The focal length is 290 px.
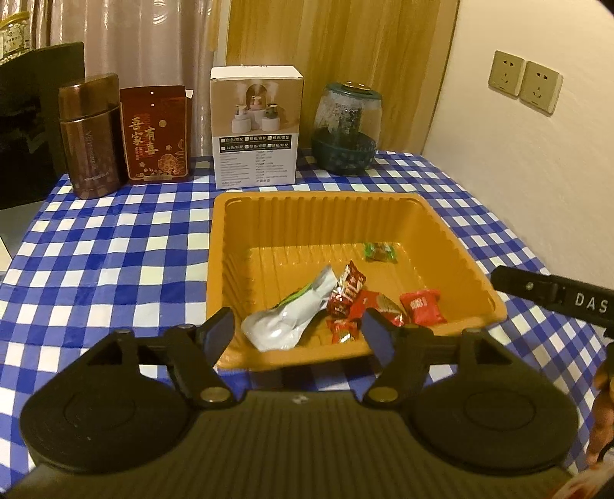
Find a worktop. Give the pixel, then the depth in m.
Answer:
(115, 261), 0.297 m

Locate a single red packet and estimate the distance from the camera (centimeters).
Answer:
(422, 305), 27.3 centimeters

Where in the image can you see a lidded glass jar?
[345,129]

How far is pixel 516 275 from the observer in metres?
0.16

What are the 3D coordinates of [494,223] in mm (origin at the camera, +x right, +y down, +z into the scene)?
(389, -37, 475)

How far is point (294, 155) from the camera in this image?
1.463ft

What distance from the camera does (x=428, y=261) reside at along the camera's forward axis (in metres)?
0.34

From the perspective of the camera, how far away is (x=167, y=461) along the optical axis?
37mm

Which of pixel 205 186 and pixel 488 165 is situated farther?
pixel 488 165

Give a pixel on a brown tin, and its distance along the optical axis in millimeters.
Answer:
[92, 134], 331 millimeters

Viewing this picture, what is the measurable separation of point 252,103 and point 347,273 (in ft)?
0.90

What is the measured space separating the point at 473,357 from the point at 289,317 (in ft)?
0.64

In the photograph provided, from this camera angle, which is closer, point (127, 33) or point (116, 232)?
point (116, 232)

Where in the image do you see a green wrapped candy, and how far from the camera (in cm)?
[380,251], 35.4 cm

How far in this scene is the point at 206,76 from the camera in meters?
1.08

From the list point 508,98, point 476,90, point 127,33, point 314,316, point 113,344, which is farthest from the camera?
point 127,33

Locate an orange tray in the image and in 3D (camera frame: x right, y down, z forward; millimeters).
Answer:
[269, 215], at (-36, -32, 338)

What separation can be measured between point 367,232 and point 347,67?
0.36m

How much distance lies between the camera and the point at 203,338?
9.9 centimetres

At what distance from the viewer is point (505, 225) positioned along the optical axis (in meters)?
0.48

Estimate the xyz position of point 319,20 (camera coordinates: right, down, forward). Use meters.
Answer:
(0.037, -0.417, 0.419)

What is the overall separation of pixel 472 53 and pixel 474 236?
0.43 metres

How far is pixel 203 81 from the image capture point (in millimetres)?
1098
